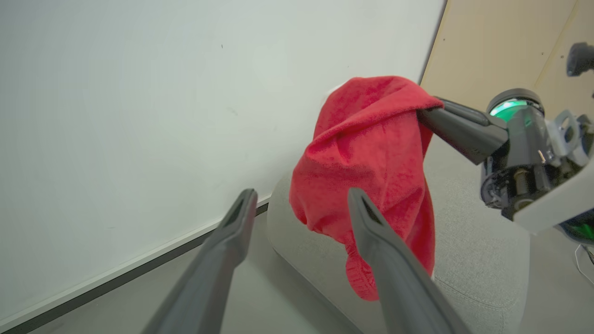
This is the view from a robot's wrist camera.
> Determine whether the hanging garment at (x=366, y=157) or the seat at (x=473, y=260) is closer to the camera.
the hanging garment
